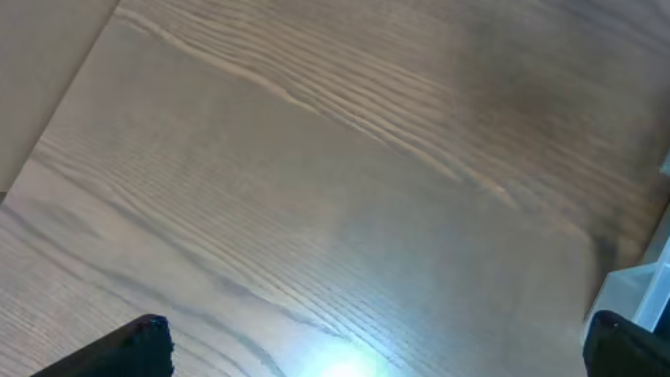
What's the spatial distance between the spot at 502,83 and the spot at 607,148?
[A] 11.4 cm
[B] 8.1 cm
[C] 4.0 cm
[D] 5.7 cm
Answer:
A
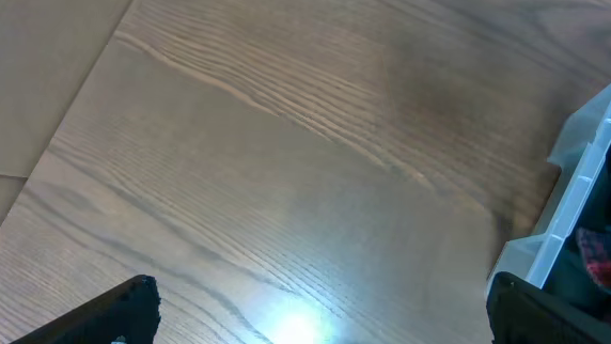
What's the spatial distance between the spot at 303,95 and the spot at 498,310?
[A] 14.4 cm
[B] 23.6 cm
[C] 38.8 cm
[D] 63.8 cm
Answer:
C
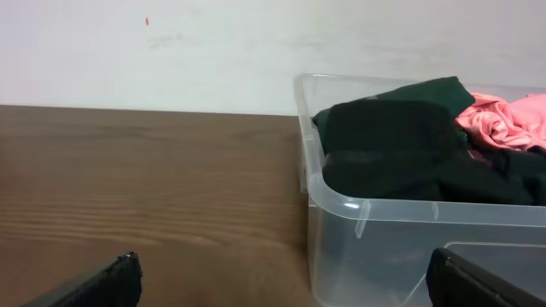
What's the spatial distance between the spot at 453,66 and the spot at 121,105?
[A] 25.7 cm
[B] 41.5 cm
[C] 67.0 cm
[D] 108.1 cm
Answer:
C
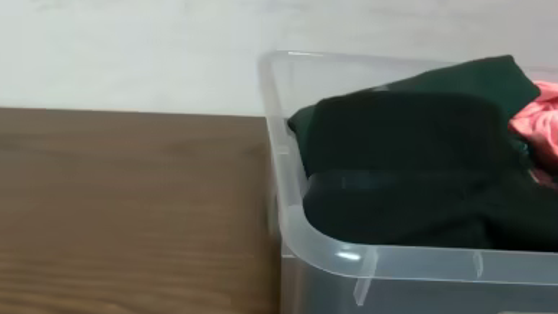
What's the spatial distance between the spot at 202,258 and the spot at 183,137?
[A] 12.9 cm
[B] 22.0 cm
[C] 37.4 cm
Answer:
B
